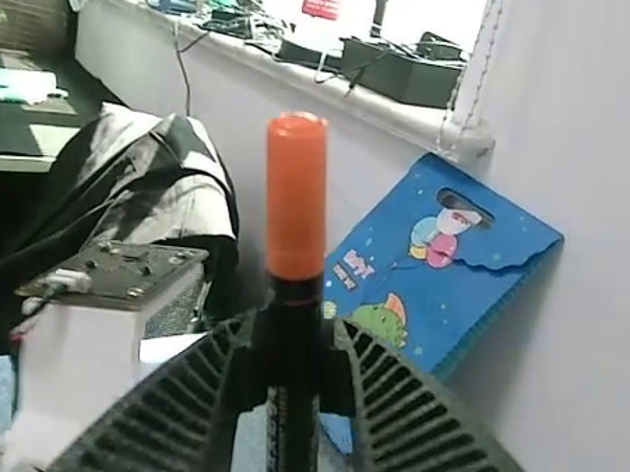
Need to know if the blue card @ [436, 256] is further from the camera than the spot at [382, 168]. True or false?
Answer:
false
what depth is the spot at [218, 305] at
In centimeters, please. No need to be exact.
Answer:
77
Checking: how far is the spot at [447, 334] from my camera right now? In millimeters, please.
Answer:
522
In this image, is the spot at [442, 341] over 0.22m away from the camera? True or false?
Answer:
true
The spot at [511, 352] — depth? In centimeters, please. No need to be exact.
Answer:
56
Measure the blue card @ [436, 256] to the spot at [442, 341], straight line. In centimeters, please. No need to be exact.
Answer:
8
